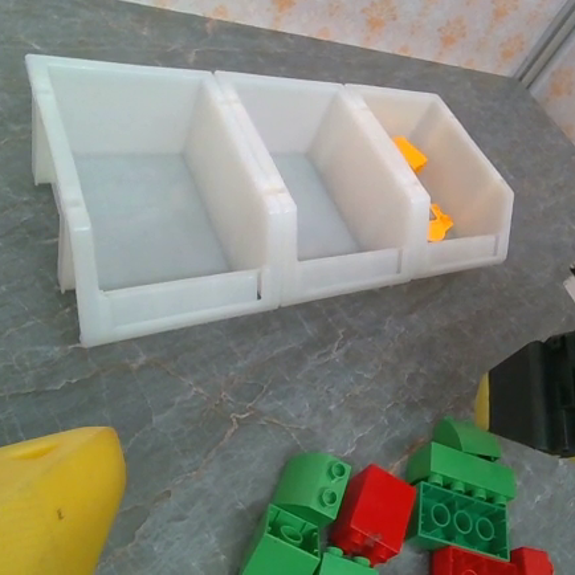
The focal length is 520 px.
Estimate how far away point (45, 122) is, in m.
0.294
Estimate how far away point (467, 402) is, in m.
0.405
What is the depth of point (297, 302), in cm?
36.2
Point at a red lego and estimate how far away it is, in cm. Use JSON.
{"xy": [368, 529], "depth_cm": 27.9}
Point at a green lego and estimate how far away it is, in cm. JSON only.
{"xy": [313, 482], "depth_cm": 28.5}
